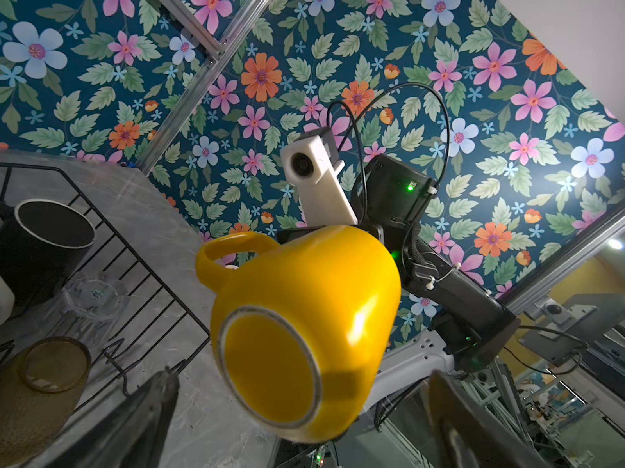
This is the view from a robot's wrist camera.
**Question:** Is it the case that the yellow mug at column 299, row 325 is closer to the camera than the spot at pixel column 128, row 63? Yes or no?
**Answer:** Yes

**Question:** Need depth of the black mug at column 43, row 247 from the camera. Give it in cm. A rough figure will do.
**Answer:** Approx. 27 cm

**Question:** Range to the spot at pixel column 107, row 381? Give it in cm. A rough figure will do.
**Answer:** Approx. 34 cm

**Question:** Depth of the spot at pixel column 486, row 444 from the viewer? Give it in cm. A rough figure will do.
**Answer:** Approx. 6 cm

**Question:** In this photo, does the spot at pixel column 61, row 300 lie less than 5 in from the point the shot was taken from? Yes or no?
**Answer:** No

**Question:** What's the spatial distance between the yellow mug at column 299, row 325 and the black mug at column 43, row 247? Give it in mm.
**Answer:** Approx. 341 mm

